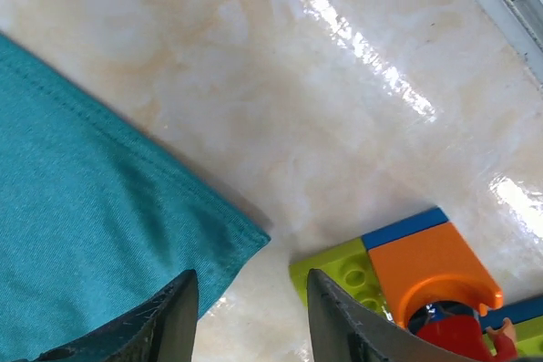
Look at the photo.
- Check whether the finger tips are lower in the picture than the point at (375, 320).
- No.
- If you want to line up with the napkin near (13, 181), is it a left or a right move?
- Left.
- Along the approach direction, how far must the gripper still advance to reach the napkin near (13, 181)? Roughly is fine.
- 3 centimetres.
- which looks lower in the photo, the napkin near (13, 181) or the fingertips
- The fingertips.
